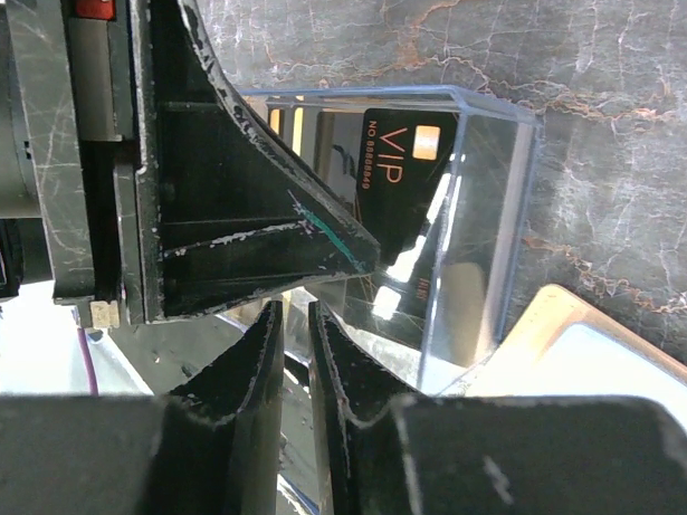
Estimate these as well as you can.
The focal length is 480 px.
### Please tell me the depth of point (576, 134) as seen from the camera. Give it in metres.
0.164 m.

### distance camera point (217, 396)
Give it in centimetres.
7.5 cm.

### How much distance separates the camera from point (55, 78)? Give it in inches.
3.7 in.

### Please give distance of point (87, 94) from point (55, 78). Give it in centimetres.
1.0 cm.

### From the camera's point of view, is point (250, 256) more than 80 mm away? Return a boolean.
True

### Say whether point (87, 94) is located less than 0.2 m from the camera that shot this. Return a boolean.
True

